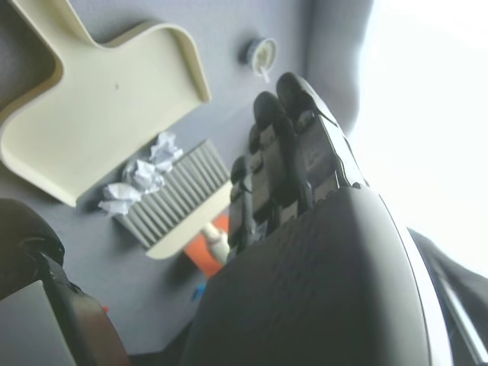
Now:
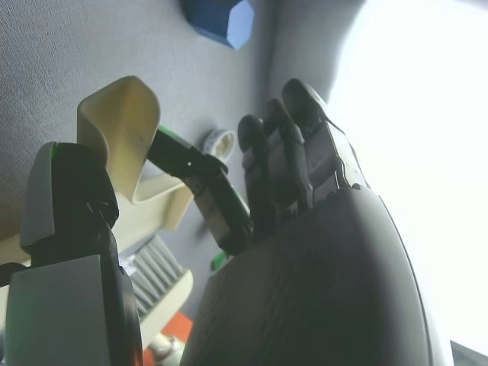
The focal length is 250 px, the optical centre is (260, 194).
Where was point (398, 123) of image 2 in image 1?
[452, 19]
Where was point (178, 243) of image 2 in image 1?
[228, 155]
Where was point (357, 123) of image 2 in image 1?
[407, 24]
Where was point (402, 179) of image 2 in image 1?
[459, 92]
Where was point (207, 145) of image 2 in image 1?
[250, 52]
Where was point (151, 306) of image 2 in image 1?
[204, 198]
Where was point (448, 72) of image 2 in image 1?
out of view
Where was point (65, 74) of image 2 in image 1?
out of view
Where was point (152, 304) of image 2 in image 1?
[205, 197]
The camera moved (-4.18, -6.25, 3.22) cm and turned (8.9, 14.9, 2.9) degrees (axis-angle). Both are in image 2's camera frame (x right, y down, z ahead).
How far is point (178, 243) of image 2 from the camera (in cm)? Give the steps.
In image 1: (228, 155)
Lens distortion: small
Without the rotation = (228, 155) rotated by (-8.9, -14.9, -2.9) degrees = (158, 196)
Parallax in y = 196 − 243 = -47 px
Pixels from centre = 196 − 194 = 2 px
Depth = (focal length × move down − pixels from centre × move ahead) / parallax = (250 × (-6.25) − 2 × 3.22) / (-47) = (-1562.5 − 6.44) / (-47) = -1568.94 / (-47) = 33.4 cm
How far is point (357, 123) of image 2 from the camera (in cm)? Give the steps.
In image 1: (407, 24)
Lens distortion: small
Without the rotation = (407, 24) rotated by (-8.9, -14.9, -2.9) degrees = (316, 84)
Parallax in x = 316 − 357 = -41 px
Pixels from centre = 316 − 260 = 56 px
Depth = (focal length × move right − pixels from centre × move ahead) / parallax = (250 × (-4.18) − 56 × 3.22) / (-41) = (-1045 − 180.32) / (-41) = -1225.32 / (-41) = 29.9 cm
